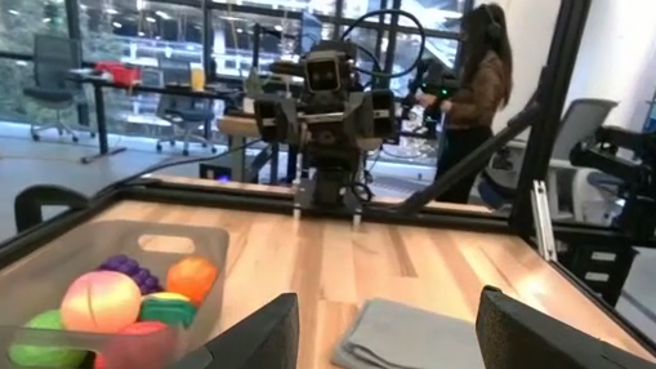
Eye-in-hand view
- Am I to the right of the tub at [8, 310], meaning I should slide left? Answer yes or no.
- yes
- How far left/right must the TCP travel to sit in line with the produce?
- left 7.3 inches
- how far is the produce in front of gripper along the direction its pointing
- around 6.3 inches
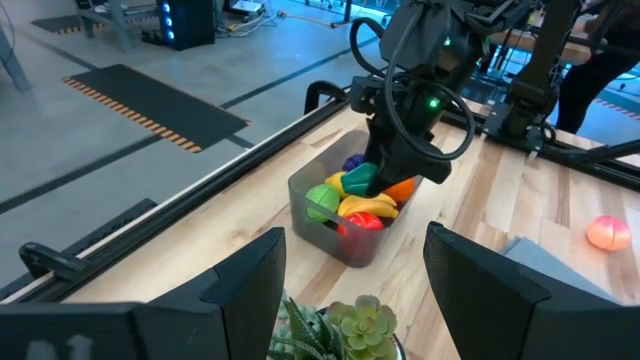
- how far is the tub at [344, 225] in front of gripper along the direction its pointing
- around 9.4 inches
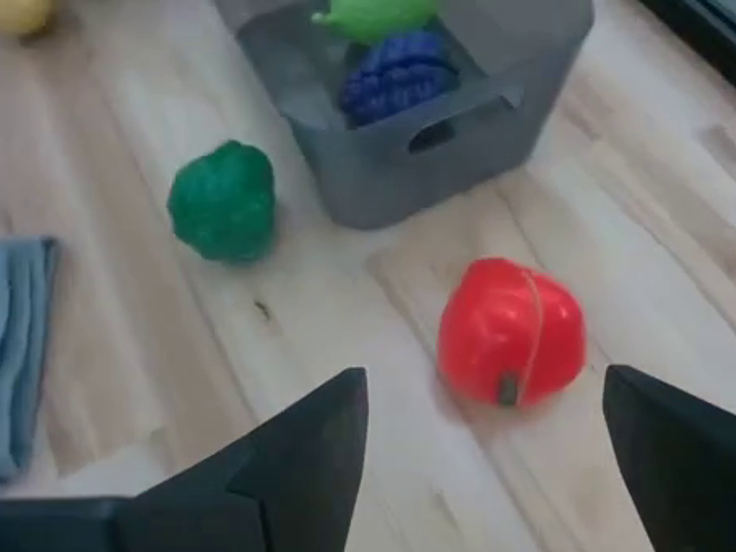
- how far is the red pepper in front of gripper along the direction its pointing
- around 3.2 inches
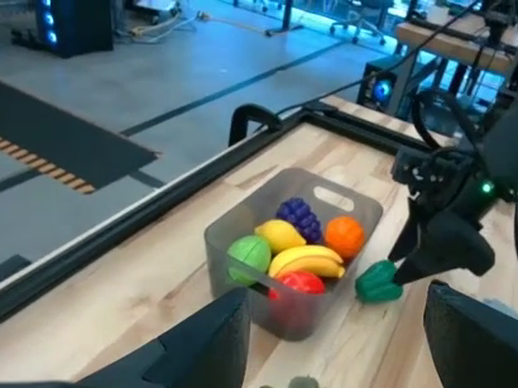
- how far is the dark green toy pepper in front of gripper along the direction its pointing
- around 12.8 inches
